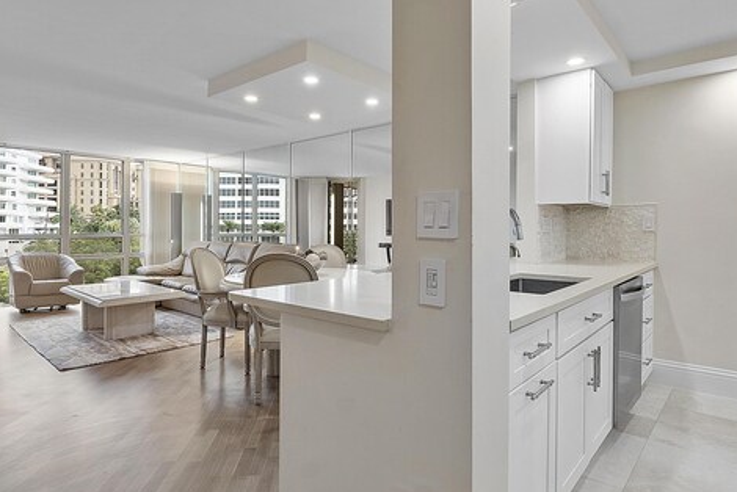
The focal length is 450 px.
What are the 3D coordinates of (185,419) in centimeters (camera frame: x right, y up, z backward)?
(-110, -104, -280)

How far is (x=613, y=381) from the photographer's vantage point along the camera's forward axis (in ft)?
7.71

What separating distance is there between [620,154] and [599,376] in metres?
2.15

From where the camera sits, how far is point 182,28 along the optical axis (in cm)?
277

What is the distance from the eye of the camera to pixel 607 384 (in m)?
2.29

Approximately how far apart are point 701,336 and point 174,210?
8057 mm

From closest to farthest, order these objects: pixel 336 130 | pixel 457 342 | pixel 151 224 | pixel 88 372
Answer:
pixel 457 342 < pixel 88 372 < pixel 336 130 < pixel 151 224

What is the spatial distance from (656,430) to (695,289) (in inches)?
46.7

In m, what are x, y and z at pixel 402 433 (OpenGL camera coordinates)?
(0.09, -0.51, -1.26)

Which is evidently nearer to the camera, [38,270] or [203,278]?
[203,278]

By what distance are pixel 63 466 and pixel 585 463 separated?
2.43 metres

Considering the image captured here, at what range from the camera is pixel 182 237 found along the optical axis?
8436mm

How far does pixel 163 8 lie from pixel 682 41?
3.16 m

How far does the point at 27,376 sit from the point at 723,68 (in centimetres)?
550

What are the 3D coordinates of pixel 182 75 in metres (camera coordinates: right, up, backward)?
(-1.50, 1.38, -3.66)

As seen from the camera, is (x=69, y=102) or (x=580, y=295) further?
(x=69, y=102)

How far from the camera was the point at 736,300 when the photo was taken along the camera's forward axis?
3066 millimetres

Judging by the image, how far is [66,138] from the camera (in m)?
6.31

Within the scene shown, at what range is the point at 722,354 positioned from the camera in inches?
123

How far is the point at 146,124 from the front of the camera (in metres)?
5.42

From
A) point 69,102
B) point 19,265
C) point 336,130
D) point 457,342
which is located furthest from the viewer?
point 19,265

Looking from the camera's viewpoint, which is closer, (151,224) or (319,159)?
(319,159)

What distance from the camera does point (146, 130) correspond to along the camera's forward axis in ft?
19.0
